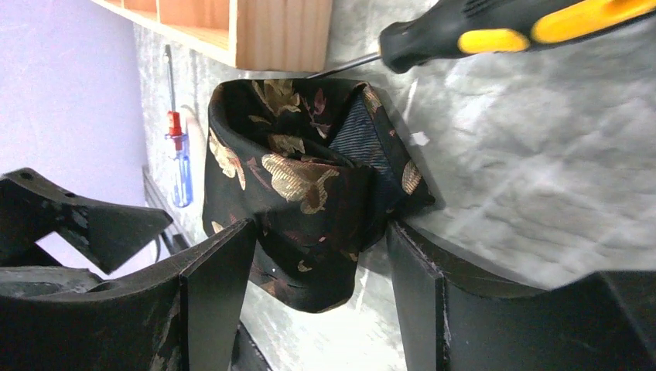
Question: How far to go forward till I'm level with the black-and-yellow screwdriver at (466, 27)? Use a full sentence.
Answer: Ignoring sideways offset, the black-and-yellow screwdriver at (466, 27) is ahead of the fingertips along the gripper's pointing direction by 0.010m.

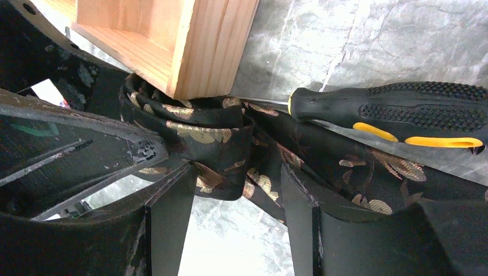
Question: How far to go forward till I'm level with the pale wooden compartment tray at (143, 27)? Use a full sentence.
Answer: Ignoring sideways offset, the pale wooden compartment tray at (143, 27) is ahead of the fingertips along the gripper's pointing direction by 0.121m.

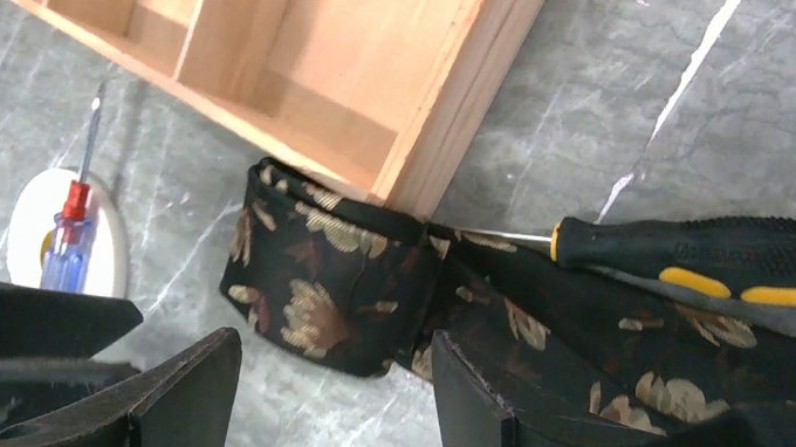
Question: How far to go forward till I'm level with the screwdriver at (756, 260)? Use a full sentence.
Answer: Ignoring sideways offset, the screwdriver at (756, 260) is ahead of the fingertips along the gripper's pointing direction by 0.012m.

